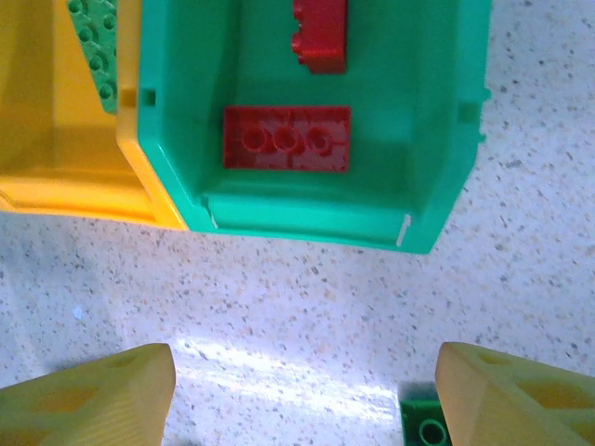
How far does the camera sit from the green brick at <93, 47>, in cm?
19.7 centimetres, roughly.

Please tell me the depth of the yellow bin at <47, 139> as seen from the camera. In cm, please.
Somewhere near 22.4 centimetres.

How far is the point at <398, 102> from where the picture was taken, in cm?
About 19.0 centimetres from the camera.

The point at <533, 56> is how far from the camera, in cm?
18.1 centimetres, roughly.

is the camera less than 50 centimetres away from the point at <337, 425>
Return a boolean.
true

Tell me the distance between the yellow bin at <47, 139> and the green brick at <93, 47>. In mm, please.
That's roughly 67 millimetres.

